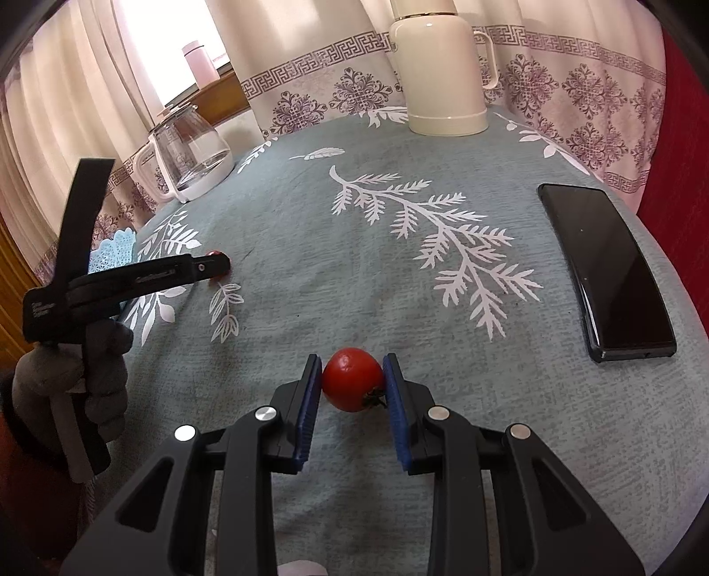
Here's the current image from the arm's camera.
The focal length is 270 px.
1. Which one is more distant from the lens: pixel column 229, row 370 or pixel column 375, row 161?
Pixel column 375, row 161.
2. Which one's further back, pixel column 163, row 275 or pixel column 375, row 252?
Pixel column 375, row 252.
3. Check the photo: how much farther is pixel column 241, row 155 than pixel column 540, row 427?
Approx. 45.4 cm.
4. Can you estimate how far pixel column 229, row 370 is from pixel column 241, row 155?
Approx. 55.7 cm.
5. Along the viewing direction, how far away is pixel column 433, row 237?
Approx. 18.7 cm.
